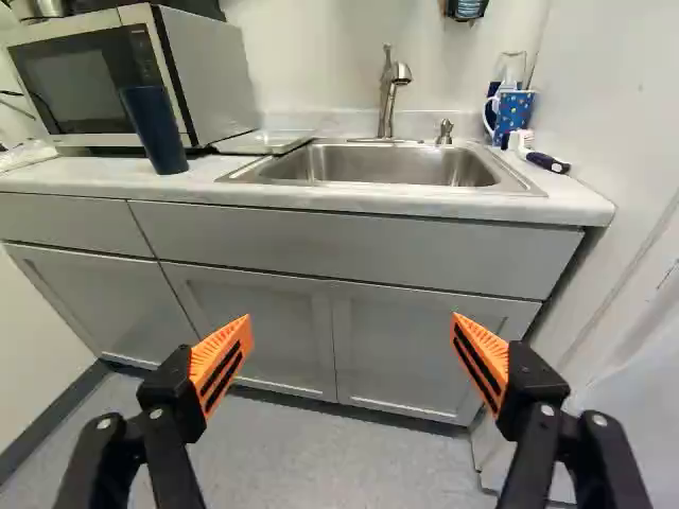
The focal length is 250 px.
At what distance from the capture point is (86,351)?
41.03 inches

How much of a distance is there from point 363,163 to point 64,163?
34.56 inches

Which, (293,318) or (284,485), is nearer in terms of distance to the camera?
(293,318)

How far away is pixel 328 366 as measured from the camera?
790 millimetres

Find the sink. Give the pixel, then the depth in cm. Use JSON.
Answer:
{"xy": [383, 164], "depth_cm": 85.9}

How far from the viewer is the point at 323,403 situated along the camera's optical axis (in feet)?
3.181

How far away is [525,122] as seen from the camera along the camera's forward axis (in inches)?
28.15

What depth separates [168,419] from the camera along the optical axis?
0.101 meters

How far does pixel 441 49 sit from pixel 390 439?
129.9 centimetres

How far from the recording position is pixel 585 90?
489mm

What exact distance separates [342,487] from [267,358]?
17.70 inches

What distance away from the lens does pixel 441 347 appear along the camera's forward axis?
0.649 meters

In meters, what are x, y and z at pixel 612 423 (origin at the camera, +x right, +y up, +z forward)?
(0.105, -0.063, 0.097)

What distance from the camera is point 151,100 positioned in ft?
1.601

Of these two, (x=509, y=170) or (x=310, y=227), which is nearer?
(x=310, y=227)

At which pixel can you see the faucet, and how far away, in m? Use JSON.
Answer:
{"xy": [387, 95], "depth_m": 0.775}

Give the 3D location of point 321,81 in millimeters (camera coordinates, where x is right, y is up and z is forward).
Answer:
(-97, 658, 895)

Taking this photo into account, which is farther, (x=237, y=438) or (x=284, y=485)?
(x=237, y=438)

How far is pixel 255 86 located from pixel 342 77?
33.2 cm
